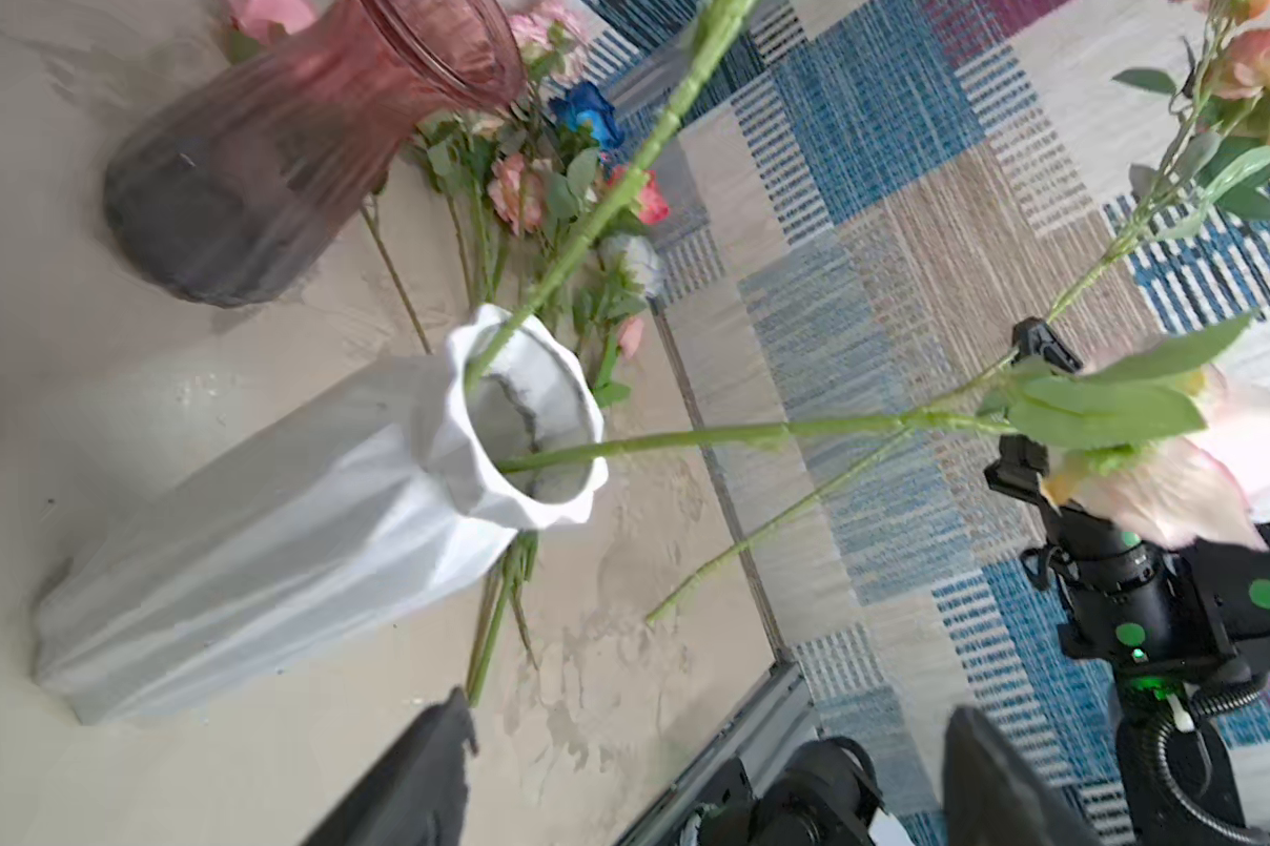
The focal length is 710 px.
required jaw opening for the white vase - 2.9 inches
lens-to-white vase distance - 8.4 inches
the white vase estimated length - 9.7 inches
